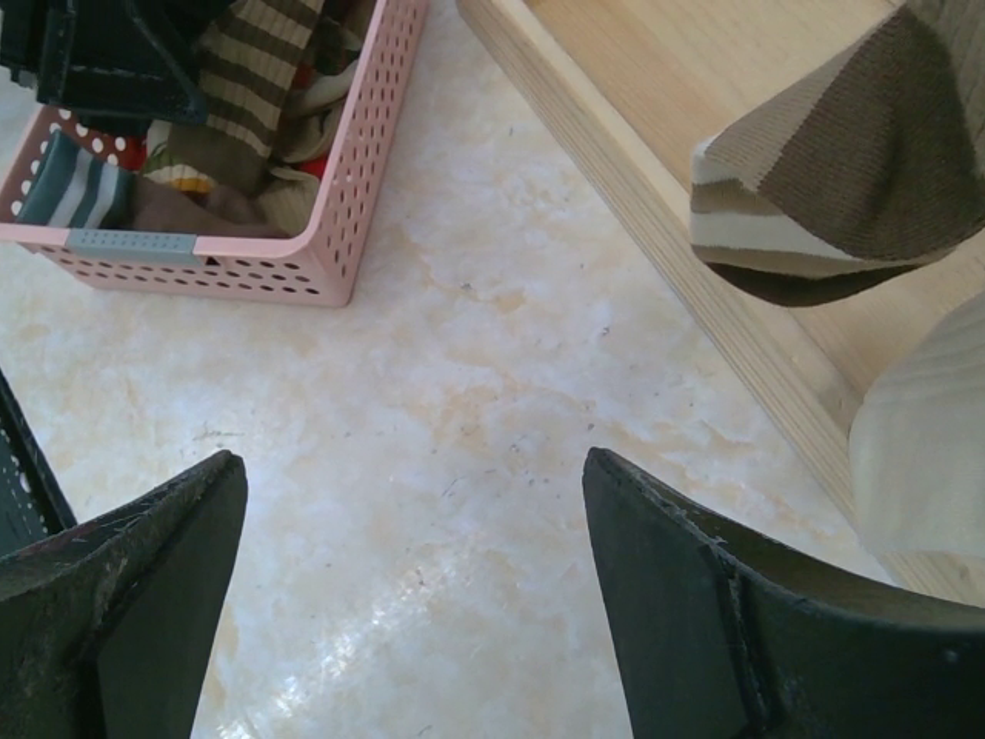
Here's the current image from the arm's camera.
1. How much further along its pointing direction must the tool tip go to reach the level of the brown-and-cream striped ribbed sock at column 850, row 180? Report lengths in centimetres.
3.2 centimetres or so.
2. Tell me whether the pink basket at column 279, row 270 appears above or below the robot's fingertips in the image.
The pink basket at column 279, row 270 appears above the robot's fingertips in the image.
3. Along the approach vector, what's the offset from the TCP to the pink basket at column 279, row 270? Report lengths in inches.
Roughly 7.8 inches.
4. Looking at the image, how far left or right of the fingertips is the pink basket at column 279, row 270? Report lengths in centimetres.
7.9 centimetres left.
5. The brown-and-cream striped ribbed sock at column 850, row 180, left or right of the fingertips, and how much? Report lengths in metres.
It comes to 0.087 metres right.
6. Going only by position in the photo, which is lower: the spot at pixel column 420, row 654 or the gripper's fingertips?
The spot at pixel column 420, row 654 is lower in the photo.
